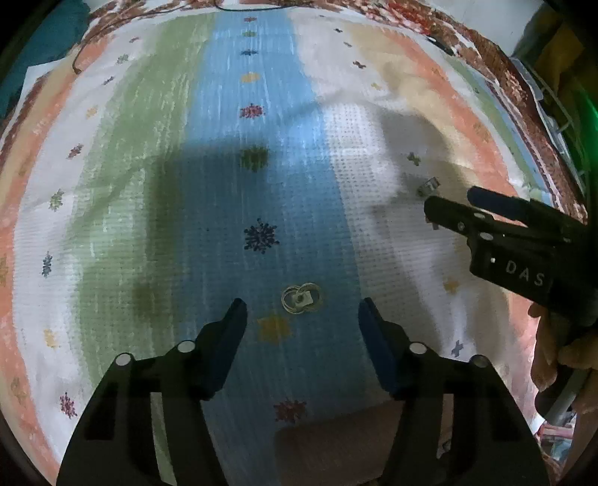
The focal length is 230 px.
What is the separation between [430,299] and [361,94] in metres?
0.207

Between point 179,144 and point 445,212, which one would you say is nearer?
point 445,212

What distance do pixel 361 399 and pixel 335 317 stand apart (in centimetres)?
6.3

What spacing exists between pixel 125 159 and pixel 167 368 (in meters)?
0.165

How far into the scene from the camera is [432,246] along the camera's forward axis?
0.164 meters

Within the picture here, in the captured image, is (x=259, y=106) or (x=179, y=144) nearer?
(x=179, y=144)

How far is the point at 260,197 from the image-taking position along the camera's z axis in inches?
5.89

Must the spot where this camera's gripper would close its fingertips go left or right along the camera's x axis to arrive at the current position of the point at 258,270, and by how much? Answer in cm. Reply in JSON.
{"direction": "left", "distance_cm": 2.7}

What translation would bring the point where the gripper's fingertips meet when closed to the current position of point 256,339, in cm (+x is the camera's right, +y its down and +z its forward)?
(-2.7, 2.0, -0.4)

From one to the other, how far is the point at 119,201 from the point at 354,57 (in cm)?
31.7

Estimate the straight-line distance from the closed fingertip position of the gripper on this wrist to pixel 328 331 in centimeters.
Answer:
2.5

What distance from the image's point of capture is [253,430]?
10.8cm

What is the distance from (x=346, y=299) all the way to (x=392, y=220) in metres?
0.069

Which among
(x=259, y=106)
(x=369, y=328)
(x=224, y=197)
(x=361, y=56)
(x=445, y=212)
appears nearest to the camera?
(x=369, y=328)

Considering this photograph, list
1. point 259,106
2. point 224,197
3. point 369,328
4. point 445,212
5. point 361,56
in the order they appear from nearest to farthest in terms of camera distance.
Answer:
point 369,328, point 445,212, point 224,197, point 259,106, point 361,56

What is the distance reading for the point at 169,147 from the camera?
5.71 inches

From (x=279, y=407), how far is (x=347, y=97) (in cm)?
26.4

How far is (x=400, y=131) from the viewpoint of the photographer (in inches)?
7.40

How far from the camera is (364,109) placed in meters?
0.186

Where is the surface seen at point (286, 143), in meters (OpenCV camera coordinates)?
(-0.013, -0.078, 0.162)

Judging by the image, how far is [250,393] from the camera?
0.379ft

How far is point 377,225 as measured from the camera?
15.9 centimetres

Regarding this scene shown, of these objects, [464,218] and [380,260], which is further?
[380,260]

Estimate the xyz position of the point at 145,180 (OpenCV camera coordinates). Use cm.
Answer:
(-11.6, -4.9, 13.4)

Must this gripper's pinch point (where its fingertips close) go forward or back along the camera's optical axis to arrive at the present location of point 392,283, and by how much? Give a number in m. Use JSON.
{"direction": "forward", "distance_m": 0.020}

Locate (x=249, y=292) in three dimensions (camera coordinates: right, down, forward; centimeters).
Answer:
(-3.2, 2.8, 13.3)

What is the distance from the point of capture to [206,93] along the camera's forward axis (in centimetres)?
16.6
